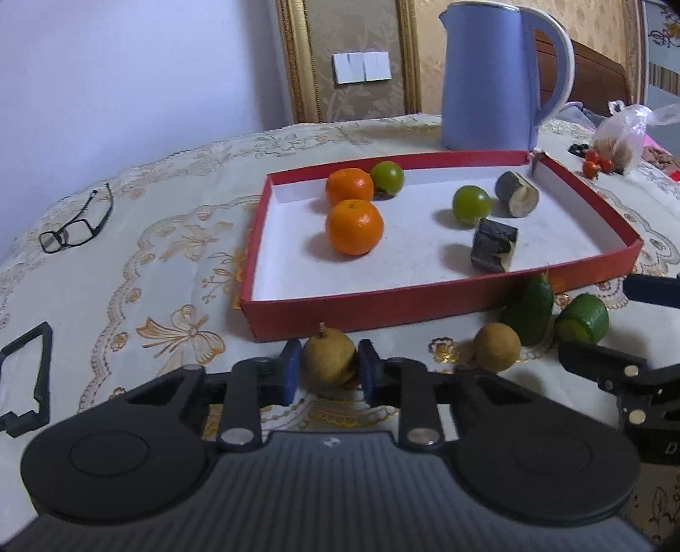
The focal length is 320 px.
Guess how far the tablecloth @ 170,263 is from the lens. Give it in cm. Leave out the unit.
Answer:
26.0
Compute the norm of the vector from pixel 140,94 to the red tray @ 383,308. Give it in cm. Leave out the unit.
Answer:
89.6
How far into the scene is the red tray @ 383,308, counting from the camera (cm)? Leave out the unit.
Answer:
17.1
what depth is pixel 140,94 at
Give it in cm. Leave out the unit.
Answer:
66.2
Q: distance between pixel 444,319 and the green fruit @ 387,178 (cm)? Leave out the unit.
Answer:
15.8
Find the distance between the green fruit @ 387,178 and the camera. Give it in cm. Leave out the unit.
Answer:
28.9
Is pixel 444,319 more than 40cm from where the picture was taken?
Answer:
no
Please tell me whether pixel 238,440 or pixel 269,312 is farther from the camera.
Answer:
pixel 269,312
